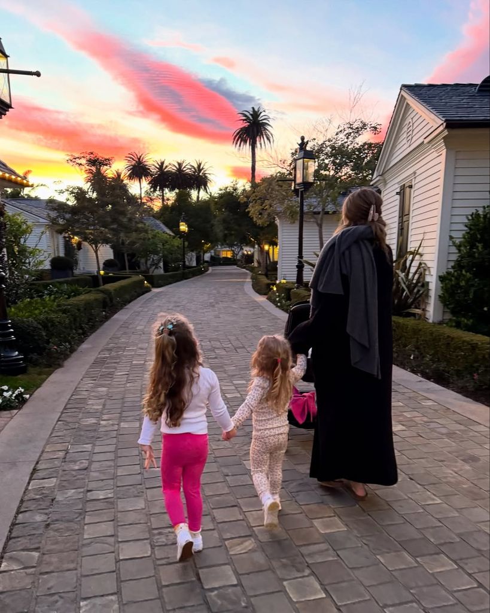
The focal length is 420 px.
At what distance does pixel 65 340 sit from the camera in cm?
744

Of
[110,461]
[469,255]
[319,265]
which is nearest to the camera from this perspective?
[319,265]

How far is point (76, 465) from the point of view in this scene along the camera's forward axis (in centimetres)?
344

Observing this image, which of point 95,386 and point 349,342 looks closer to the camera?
point 349,342

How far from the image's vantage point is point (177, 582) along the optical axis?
2164 mm

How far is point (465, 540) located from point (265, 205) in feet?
62.3

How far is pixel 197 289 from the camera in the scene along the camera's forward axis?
21922 mm

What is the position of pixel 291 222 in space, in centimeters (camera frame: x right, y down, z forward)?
(240, -432, 2161)

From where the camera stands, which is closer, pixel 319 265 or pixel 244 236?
pixel 319 265

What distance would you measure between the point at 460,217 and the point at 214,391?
715 cm

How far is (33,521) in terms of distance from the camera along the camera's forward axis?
2.70 metres

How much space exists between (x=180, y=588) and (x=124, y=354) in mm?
5802

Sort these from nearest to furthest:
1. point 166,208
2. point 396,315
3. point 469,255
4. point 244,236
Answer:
point 469,255 → point 396,315 → point 244,236 → point 166,208

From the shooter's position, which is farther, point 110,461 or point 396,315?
point 396,315

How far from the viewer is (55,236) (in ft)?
98.4

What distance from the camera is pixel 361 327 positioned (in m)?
2.58

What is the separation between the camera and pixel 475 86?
31.7 feet

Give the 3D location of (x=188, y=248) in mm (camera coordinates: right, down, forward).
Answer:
(-5920, -6140, 44281)

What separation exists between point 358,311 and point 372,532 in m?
1.36

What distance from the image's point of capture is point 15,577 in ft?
7.22

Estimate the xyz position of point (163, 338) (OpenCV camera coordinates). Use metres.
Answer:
(-0.44, 0.17, 2.24)

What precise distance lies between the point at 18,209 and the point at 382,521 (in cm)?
2975

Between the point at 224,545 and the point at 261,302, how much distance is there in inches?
512
